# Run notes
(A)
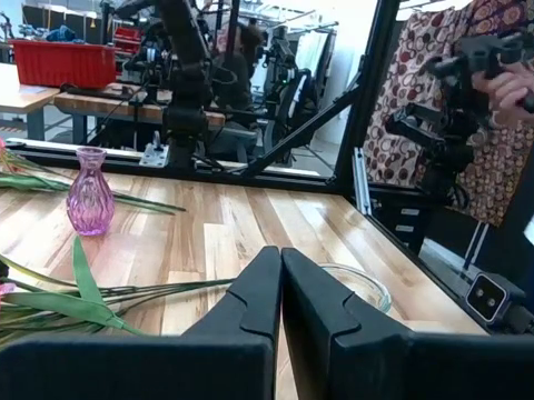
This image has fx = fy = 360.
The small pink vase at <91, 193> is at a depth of 455 mm.
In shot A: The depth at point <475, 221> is 2607 mm.
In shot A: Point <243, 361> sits 34 mm from the camera.
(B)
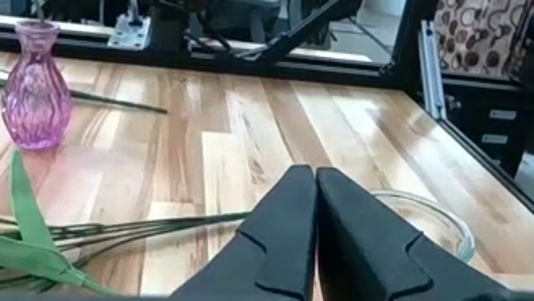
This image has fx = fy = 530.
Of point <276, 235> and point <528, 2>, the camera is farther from point <528, 2>.
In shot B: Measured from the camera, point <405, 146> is 613 mm away.
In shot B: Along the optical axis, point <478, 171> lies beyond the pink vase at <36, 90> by 119 mm.
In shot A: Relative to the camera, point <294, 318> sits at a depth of 84 mm.
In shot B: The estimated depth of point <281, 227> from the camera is 77 mm.
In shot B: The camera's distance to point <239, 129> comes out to 593 mm.
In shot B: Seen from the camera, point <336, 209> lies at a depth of 85 mm.
